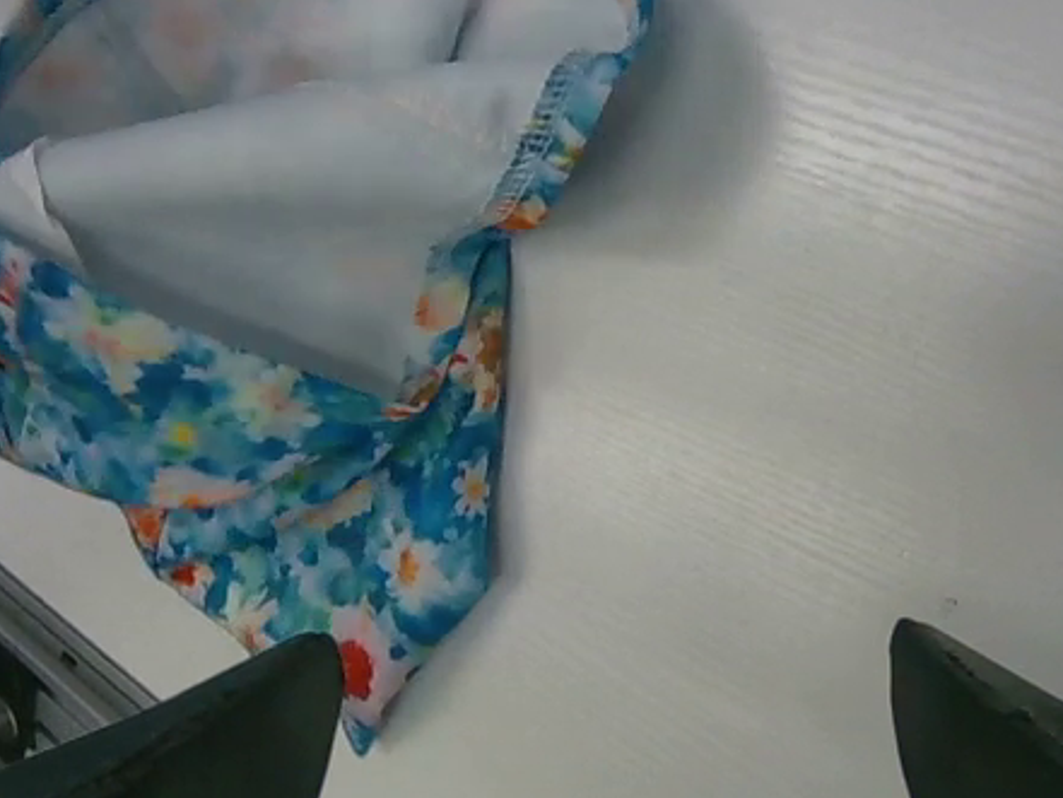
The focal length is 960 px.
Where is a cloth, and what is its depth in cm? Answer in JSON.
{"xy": [247, 167], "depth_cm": 25.2}
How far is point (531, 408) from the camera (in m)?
0.321
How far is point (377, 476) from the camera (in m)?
0.341
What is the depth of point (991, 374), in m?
0.240
